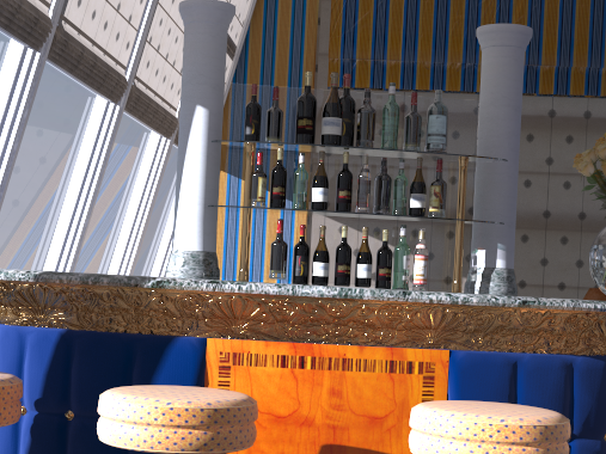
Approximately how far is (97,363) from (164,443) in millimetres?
681

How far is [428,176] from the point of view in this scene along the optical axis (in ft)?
14.6

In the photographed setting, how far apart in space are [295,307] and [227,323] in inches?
7.9

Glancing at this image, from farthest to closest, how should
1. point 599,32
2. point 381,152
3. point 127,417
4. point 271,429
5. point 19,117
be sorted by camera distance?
1. point 599,32
2. point 19,117
3. point 381,152
4. point 271,429
5. point 127,417

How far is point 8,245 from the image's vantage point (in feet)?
88.6

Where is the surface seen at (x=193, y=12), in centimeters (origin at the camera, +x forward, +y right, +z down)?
(433, -45, -87)

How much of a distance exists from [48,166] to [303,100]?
24335 mm

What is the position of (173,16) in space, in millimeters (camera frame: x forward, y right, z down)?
(7452, -901, -1465)

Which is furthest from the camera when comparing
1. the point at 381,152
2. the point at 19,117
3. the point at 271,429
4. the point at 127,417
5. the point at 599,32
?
the point at 599,32

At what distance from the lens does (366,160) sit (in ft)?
14.0

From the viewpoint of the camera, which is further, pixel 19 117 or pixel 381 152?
pixel 19 117

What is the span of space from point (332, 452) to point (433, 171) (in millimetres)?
1757

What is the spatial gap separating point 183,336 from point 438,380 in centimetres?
74

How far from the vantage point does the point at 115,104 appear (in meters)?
6.78

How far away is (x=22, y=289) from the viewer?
3.03m

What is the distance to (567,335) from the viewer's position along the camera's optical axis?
3.13m

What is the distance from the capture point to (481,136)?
14.8 ft

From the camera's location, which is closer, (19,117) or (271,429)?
(271,429)

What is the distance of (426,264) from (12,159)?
2235 millimetres

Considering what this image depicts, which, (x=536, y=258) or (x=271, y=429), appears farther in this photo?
(x=536, y=258)

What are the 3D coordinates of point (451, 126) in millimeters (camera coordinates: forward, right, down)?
(4469, 619, -420)

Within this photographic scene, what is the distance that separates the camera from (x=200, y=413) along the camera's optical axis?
2414 millimetres

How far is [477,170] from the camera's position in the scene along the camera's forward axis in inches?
177
